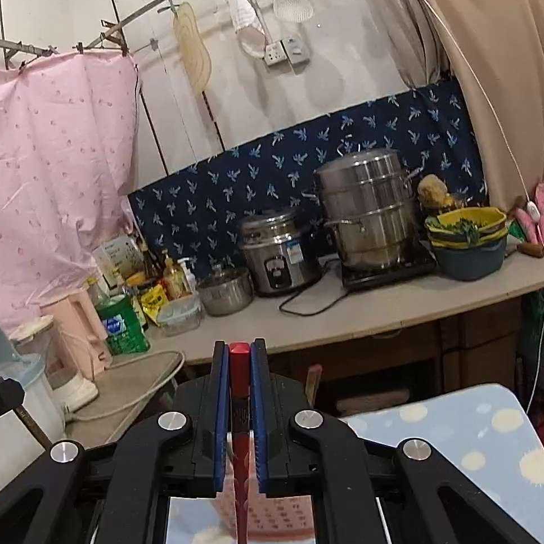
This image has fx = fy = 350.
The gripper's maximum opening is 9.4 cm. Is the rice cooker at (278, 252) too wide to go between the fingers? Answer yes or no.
yes
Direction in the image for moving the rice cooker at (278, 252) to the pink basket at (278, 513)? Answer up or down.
down
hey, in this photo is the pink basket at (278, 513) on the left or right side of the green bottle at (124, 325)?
right
